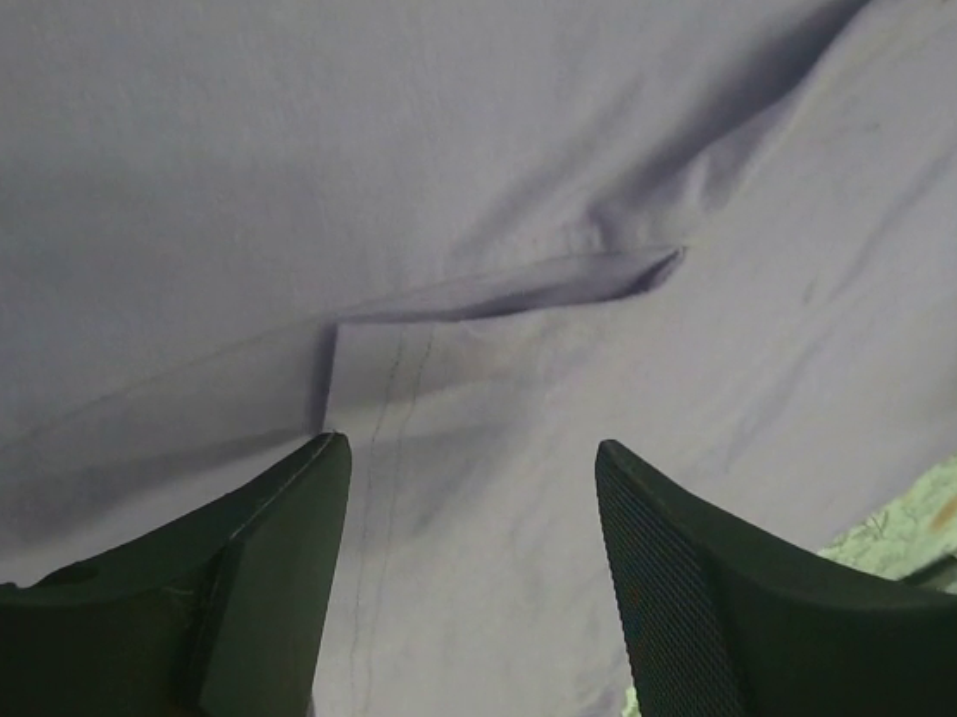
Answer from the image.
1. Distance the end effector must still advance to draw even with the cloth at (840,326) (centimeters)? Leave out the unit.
10.2
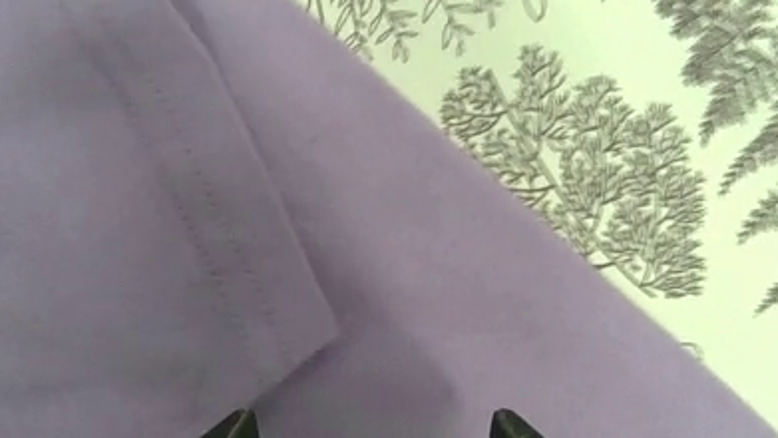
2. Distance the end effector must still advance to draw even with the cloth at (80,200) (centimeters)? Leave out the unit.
4.1
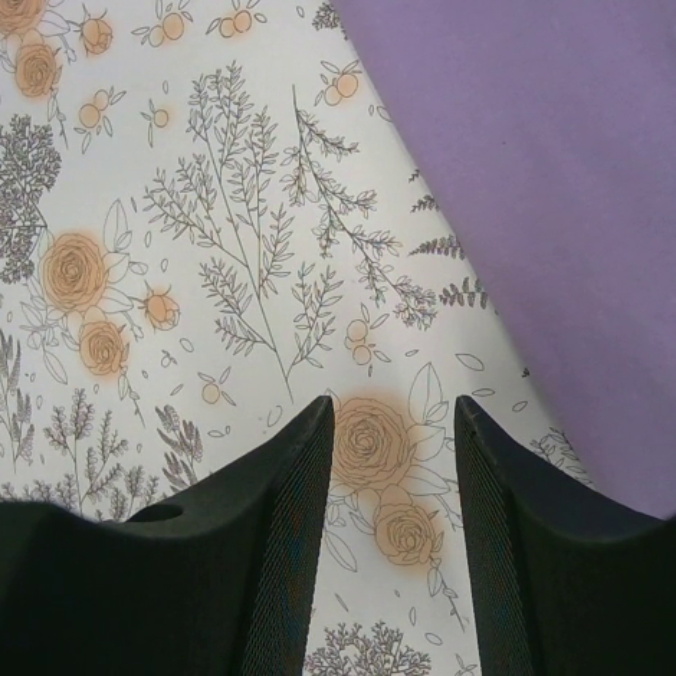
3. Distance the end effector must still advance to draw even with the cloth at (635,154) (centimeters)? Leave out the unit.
10.7
